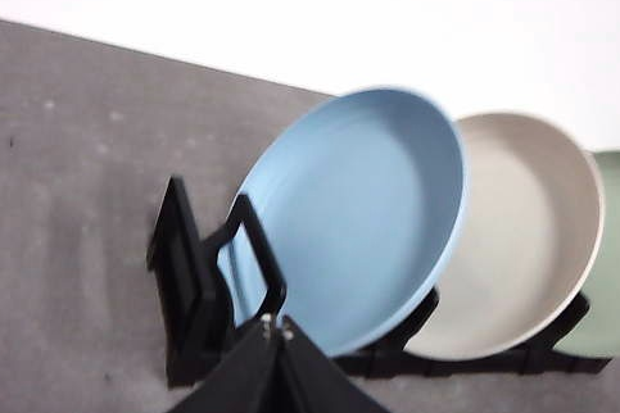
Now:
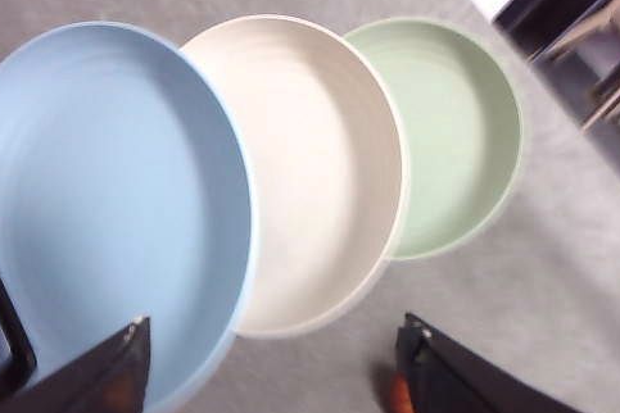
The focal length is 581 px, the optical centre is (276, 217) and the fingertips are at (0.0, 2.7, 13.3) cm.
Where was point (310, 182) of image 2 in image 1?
[516, 242]
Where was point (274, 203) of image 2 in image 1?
[481, 258]
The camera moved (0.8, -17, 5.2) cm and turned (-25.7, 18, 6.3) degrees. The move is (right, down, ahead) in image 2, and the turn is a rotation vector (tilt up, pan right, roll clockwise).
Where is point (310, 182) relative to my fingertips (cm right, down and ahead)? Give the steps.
Same point in image 1: (516, 242)
Lens distortion: small
Corrected for the turn = (516, 242) rotated by (25.7, -18, -6.3) degrees = (317, -43)
Disparity in y = -43 - 182 = -225 px
Pixels from centre = -43 - 217 = -260 px
Depth = (focal length * move down - pixels from centre * move ahead) / disparity = (581 * (-17) - (-260) * 5.2) / (-225) = (-9877 - (-1352)) / (-225) = -8525 / (-225) = 37.9 cm
Right of the camera = (x - centre x) * depth / focal length = (310 - 276) * 37.9 / 581 = 2.2 cm
Down from the camera = (y - centre y) * depth / focal length = (182 - 217) * 37.9 / 581 = -2.3 cm
From the fingertips = (right, down, depth) - fingertips = (2.2, -2.3, 37.9) - (0.0, 2.7, 13.3) = (2.2, -5.0, 24.6) cm
If I closed now, would that point be between the fingertips? no
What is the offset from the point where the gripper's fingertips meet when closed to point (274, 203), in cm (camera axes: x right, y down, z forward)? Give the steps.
Same point in image 1: (481, 258)
Lens distortion: small
Corrected for the turn = (481, 258) rotated by (25.7, -18, -6.3) degrees = (284, -24)
Disparity in y = -24 - 203 = -227 px
Pixels from centre = -24 - 217 = -241 px
Depth = (focal length * move down - pixels from centre * move ahead) / disparity = (581 * (-17) - (-241) * 5.2) / (-227) = (-9877 - (-1253.2)) / (-227) = -8623.8 / (-227) = 38.0 cm
Right of the camera = (x - centre x) * depth / focal length = (274 - 276) * 38.0 / 581 = -0.1 cm
Down from the camera = (y - centre y) * depth / focal length = (203 - 217) * 38.0 / 581 = -0.9 cm
From the fingertips = (right, down, depth) - fingertips = (-0.1, -0.9, 38.0) - (0.0, 2.7, 13.3) = (-0.1, -3.6, 24.7) cm
If I closed now, would that point be between the fingertips? no
